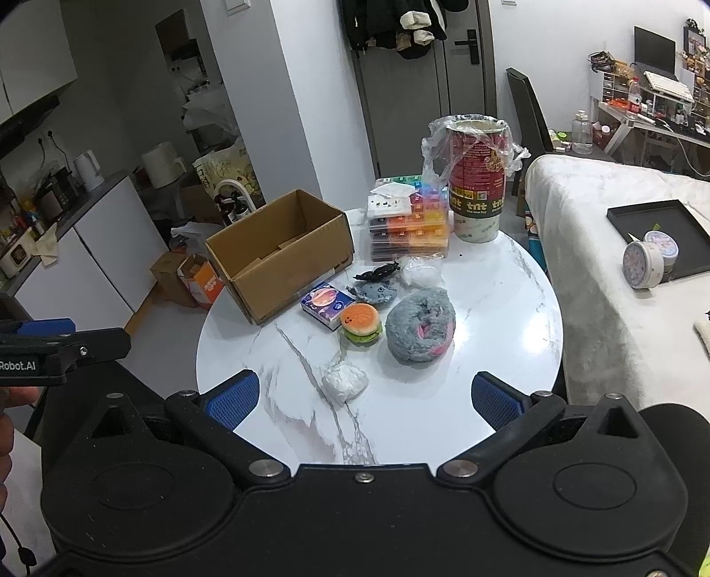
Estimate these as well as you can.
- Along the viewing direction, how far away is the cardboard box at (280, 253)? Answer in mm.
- 453 mm, roughly.
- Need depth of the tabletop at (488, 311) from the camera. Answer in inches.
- It's about 17.3 in away.
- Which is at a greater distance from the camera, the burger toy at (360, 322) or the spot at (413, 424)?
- Probably the burger toy at (360, 322).
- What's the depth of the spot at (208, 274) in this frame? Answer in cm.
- It's roughly 145.9 cm from the lens.
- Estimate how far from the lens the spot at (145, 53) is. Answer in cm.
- About 136.5 cm.
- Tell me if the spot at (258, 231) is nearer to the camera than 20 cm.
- no
